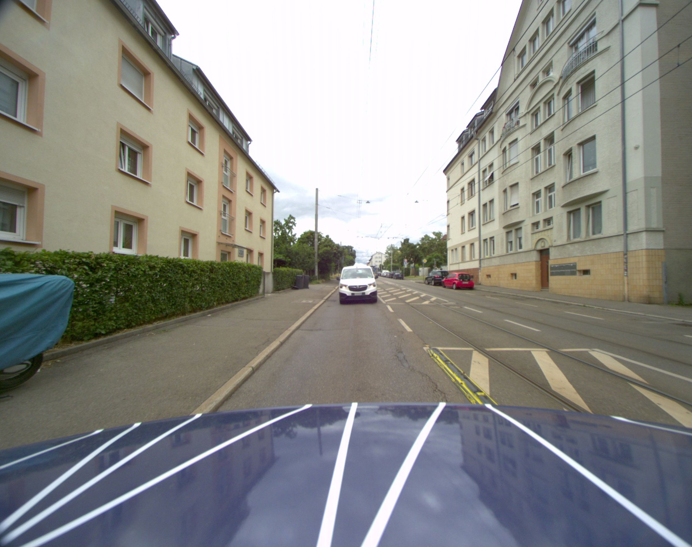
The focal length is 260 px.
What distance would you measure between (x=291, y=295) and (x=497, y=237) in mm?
17809

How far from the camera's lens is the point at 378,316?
8.57 m

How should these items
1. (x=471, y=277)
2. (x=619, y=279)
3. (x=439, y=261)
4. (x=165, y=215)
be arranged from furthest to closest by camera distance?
(x=439, y=261)
(x=471, y=277)
(x=619, y=279)
(x=165, y=215)

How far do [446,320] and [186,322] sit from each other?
24.3ft

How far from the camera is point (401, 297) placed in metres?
14.2

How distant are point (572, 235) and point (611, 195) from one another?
2.86 m

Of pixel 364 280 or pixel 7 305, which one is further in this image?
pixel 364 280

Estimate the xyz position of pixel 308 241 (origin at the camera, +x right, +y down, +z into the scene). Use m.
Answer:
(-4.48, -3.91, 31.87)

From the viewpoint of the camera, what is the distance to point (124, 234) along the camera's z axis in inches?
362

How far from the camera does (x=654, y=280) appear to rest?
10.2 m

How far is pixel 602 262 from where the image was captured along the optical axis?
1211 cm

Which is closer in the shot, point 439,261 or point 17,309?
point 17,309

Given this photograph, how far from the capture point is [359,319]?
8.28 metres

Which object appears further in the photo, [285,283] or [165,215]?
[285,283]

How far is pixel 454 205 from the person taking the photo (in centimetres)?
3148

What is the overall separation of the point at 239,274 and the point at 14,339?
7.74 metres

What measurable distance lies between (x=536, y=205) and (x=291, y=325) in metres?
18.4

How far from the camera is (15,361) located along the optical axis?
9.58 feet

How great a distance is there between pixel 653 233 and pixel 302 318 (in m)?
14.6

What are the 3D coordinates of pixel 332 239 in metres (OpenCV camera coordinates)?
(-1.56, -3.93, 30.48)

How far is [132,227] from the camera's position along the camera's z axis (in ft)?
29.9

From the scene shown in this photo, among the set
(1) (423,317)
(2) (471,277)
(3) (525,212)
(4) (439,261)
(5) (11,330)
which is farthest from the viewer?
(4) (439,261)

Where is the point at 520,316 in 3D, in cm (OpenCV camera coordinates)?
(595, 146, 865)
